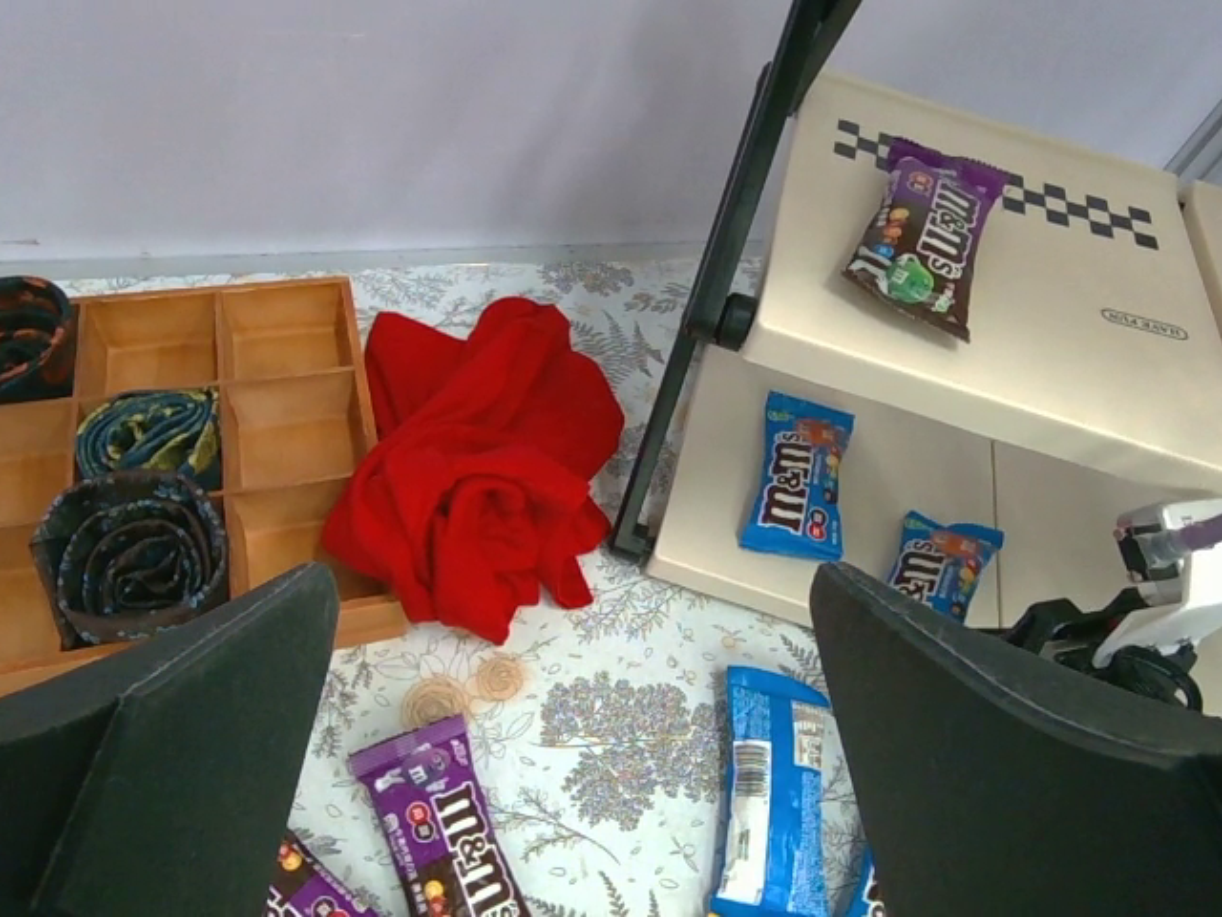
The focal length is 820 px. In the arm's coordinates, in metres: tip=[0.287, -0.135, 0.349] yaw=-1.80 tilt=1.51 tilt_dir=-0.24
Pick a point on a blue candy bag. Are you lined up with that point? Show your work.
Blue candy bag: pixel (791, 526)
Where the gripper would land if it went straight down: (479, 883)
Error right in the picture ≈ 0.180 m
Error up in the picture ≈ 0.205 m
Picture right, in the arm's axes = (cos(yaw), sin(yaw)) = (cos(-1.80), sin(-1.80)) = (-0.227, -0.974)
Picture up, in the arm's axes = (-sin(yaw), cos(yaw)) = (0.974, -0.227)
Move = error right × picture right + error up × picture up = 0.180 × (-0.227, -0.974) + 0.205 × (0.974, -0.227) = (0.159, -0.222) m
New position = tip + move = (0.287, -0.135) + (0.159, -0.222) = (0.446, -0.357) m
Length of the move = √(0.159² + (-0.222)²) = 0.273 m
Lined up (within 0.02 m)? 0.273 ≥ 0.02, so no
